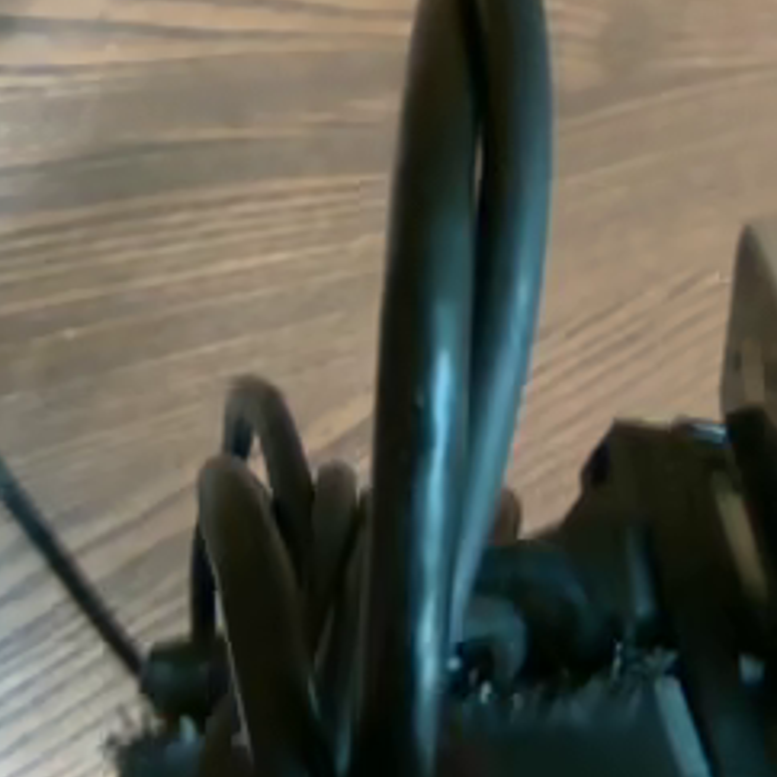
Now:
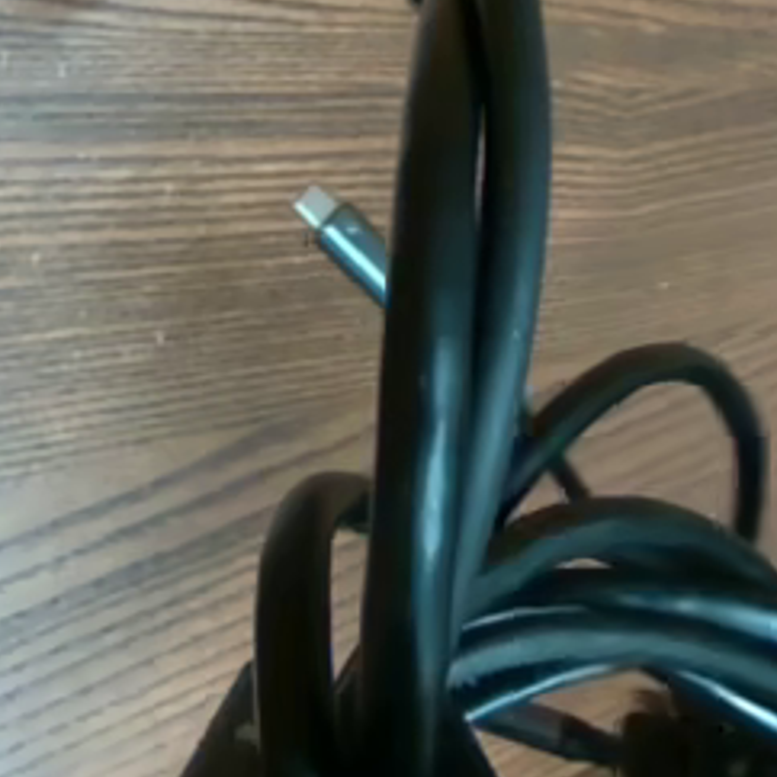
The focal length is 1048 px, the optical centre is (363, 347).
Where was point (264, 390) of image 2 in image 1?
[58, 472]
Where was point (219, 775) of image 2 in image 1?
on the gripper
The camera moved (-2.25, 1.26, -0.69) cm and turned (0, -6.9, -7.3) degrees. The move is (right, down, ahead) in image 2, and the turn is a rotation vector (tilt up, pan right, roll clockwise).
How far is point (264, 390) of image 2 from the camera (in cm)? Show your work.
Match in image 1: (58, 472)
Lens distortion: small
Corrected for the turn = (58, 472) rotated by (0, 6.9, 7.3) degrees = (178, 438)
Disparity in x = 178 - 264 = -86 px
Pixels from centre = 178 - 363 = -185 px
Depth = (focal length * move right - pixels from centre * move ahead) / disparity = (1048 * (-2.25) - (-185) * (-0.69)) / (-86) = (-2358 - 127.65) / (-86) = -2485.65 / (-86) = 28.9 cm
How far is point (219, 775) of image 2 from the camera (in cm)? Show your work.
Match in image 1: it moves with the camera, so can't triangulate
Estimated depth ≈ 7.0 cm
